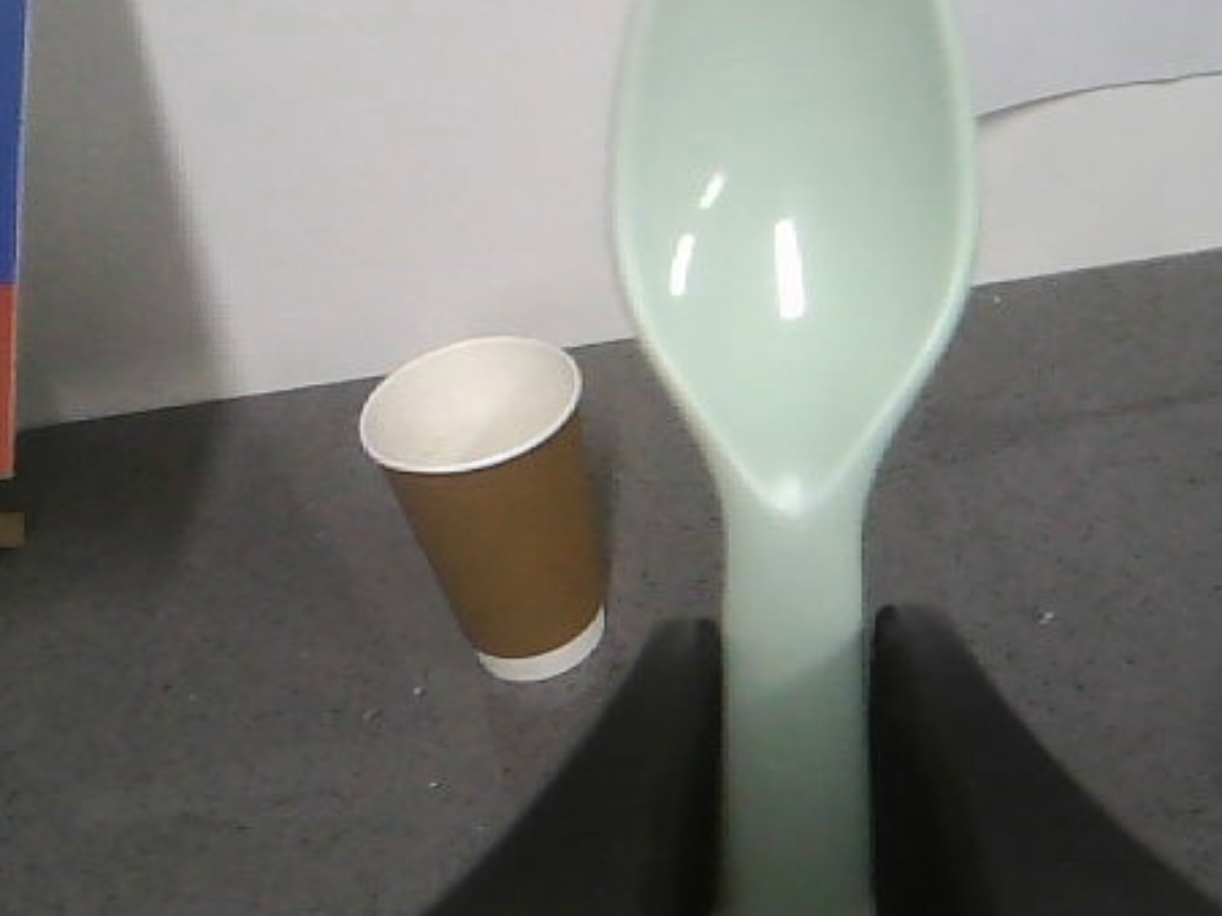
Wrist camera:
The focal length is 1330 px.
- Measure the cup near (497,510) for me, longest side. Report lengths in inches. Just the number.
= 5.7
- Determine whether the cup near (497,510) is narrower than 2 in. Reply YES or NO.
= NO
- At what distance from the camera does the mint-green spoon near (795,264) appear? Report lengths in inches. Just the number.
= 5.0
